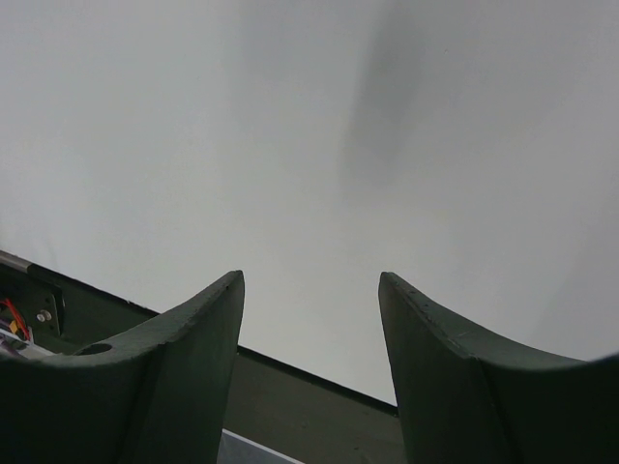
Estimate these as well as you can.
(1) Say how much deeper the spot at (211, 27) sits than the spot at (595, 69). Round it.
Solution: 2 inches.
(2) Tell me how far into the scene the spot at (465, 250) sits, measured from the camera. Round it.
Solution: 10 inches.
(3) How far is the spot at (477, 220) from where the picture was taken? Round it.
Solution: 10 inches.
(4) How far does the spot at (477, 220) sit from the spot at (595, 69)? Round it.
Solution: 4 inches.
(5) Camera-to-spot at (276, 444) range? Round it.
Solution: 16 inches.
